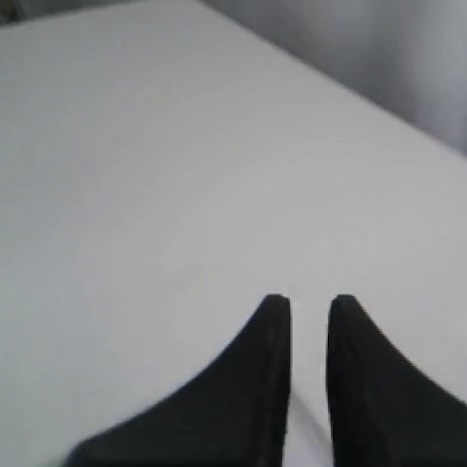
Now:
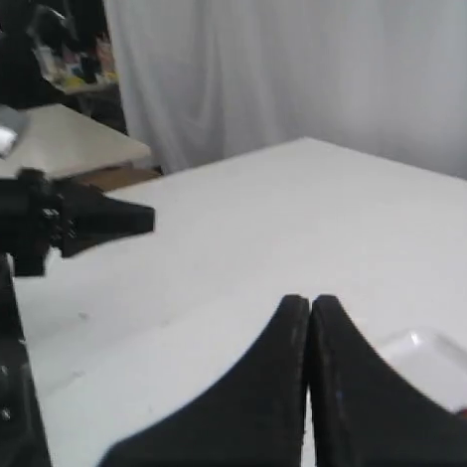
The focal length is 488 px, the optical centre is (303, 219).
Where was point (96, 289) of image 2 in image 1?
out of view
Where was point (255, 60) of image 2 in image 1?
out of view
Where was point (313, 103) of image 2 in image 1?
out of view
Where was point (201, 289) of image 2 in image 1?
out of view
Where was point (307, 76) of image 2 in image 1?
out of view
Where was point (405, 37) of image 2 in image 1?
out of view
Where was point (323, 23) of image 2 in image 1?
out of view
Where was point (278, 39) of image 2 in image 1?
out of view
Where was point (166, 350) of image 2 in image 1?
out of view
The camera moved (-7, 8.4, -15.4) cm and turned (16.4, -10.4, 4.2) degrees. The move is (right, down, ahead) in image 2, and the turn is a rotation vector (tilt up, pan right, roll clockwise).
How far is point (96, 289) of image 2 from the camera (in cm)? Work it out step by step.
Match in image 1: out of view, so can't triangulate
Depth by eye ~ 63.7 cm
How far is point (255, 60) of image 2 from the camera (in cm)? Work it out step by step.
Match in image 1: out of view, so can't triangulate
Depth by eye ~ 123.0 cm
